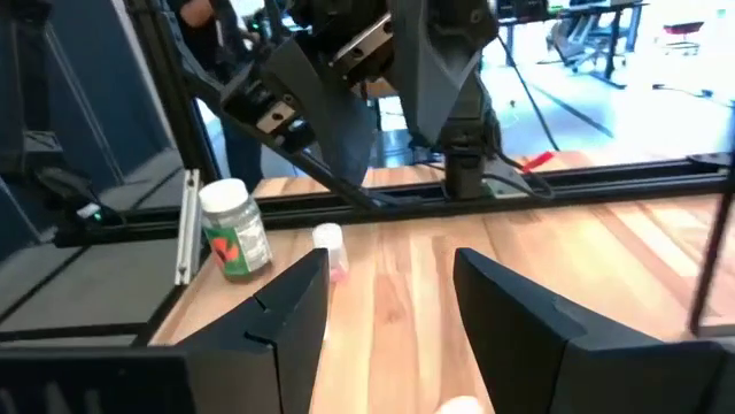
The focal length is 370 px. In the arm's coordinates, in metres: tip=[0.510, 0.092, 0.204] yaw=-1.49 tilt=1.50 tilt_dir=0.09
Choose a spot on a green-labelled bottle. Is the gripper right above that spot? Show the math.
Green-labelled bottle: at (233, 230)
Where the gripper would land: below the picture
Gap right in the picture ≈ -0.173 m
Gap up in the picture ≈ 0.267 m
Picture right, in the arm's axes = (cos(yaw), sin(yaw)) = (cos(-1.49), sin(-1.49)) = (0.081, -0.997)
Picture up, in the arm's axes = (-sin(yaw), cos(yaw)) = (0.997, 0.081)
Move = gap right × picture right + gap up × picture up = -0.173 × (0.081, -0.997) + 0.267 × (0.997, 0.081) = (0.252, 0.194) m
Target = tip + move = (0.510, 0.092) + (0.252, 0.194) = (0.762, 0.286) m
Length of the move = √(0.252² + 0.194²) = 0.318 m
Lined up (within 0.02 m)? 0.318 ≥ 0.02, so no
